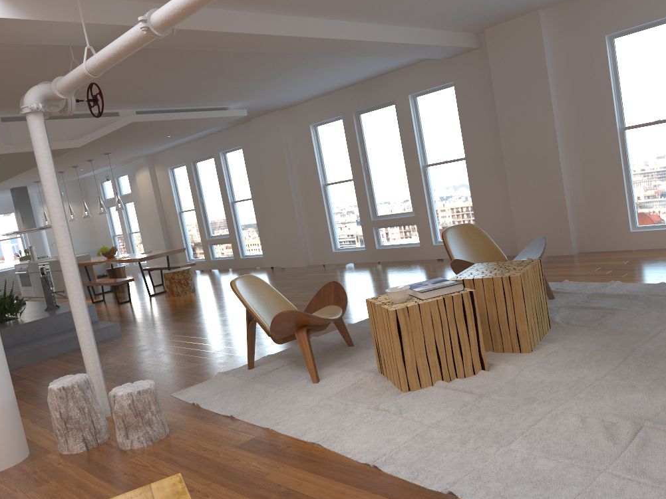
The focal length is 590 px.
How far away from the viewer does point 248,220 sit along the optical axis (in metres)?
11.5

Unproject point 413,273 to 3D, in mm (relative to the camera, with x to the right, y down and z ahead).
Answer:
(1037, 308, 7591)

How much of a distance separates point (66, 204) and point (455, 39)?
1254 centimetres

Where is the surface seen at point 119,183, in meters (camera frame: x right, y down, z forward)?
(-5.42, -1.67, 14.99)

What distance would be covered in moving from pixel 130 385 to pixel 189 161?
9393mm

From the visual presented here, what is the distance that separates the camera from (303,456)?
2.92 meters

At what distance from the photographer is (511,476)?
94.3 inches

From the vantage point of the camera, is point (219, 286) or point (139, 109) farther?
point (219, 286)

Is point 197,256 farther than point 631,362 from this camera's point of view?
Yes

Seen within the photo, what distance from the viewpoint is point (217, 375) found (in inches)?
179

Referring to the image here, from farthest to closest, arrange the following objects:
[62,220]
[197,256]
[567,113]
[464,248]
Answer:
[197,256] > [567,113] > [464,248] > [62,220]

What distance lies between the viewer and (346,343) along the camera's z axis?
185 inches

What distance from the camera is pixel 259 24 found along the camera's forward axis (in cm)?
488

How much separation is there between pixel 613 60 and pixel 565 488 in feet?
18.0

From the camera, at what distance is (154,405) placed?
3490 mm

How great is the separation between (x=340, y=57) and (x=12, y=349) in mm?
4897

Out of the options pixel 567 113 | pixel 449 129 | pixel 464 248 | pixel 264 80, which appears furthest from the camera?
pixel 449 129

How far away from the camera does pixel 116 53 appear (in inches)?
129

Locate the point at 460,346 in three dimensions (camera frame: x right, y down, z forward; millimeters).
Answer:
(768, 587, 3562)

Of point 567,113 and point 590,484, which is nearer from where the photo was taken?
point 590,484

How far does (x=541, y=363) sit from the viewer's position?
3.55m

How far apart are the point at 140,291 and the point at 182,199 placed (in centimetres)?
278

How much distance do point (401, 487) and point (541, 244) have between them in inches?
123
